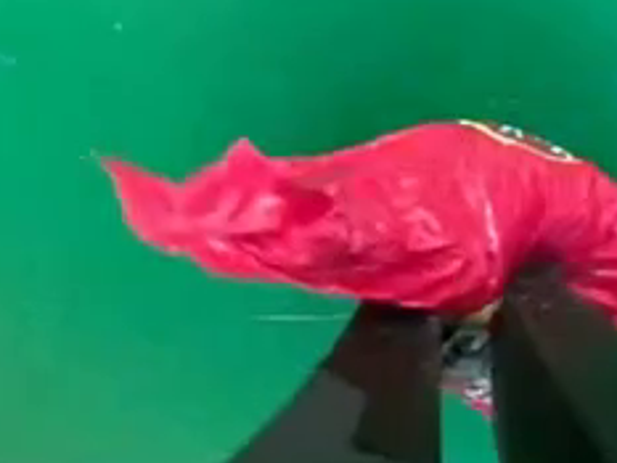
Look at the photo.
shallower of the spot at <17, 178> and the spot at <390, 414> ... The spot at <390, 414>.
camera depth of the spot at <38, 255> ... 120 mm.
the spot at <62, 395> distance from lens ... 127 mm.
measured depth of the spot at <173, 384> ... 124 mm.
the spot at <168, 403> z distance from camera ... 125 mm.
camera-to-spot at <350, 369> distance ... 76 mm.
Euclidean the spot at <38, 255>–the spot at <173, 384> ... 26 mm.
